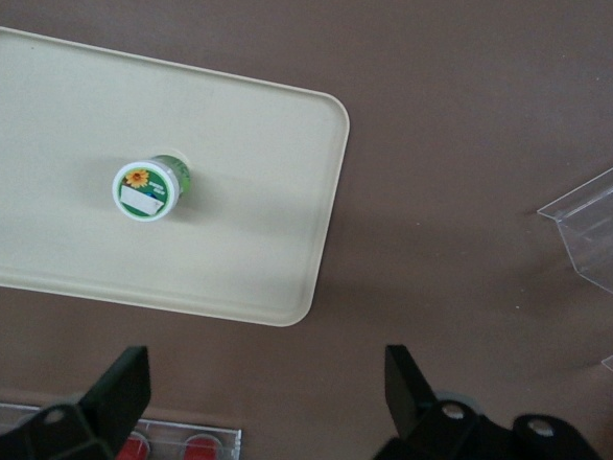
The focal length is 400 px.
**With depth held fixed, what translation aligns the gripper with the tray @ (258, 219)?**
3 cm to the left and 0 cm up

